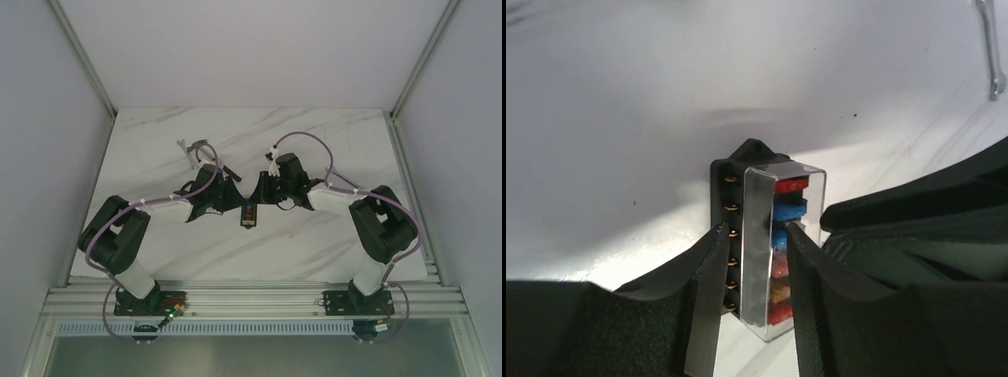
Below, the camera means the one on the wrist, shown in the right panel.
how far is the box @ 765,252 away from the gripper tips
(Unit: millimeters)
19 mm
